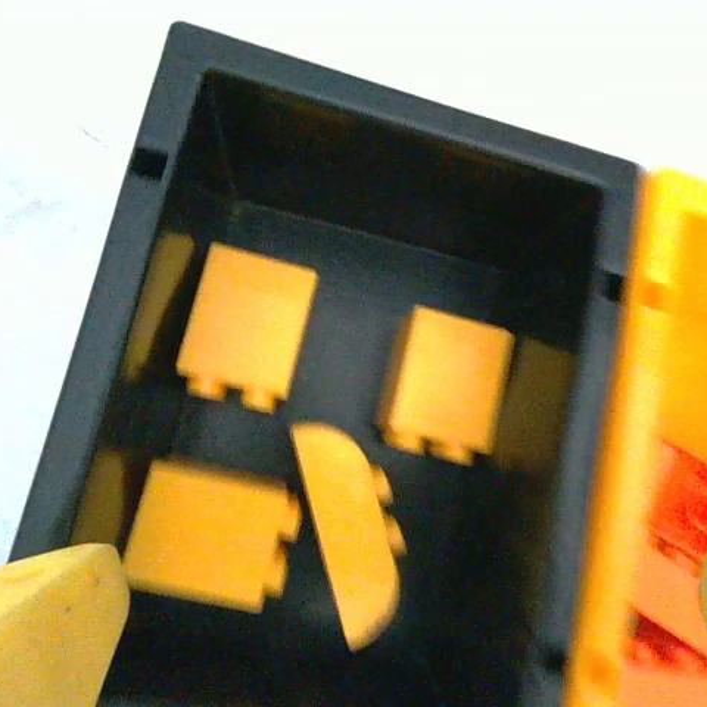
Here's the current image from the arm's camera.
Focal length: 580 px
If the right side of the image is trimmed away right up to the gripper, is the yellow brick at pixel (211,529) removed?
No.
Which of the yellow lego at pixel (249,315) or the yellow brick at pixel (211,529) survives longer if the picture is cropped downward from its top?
The yellow brick.
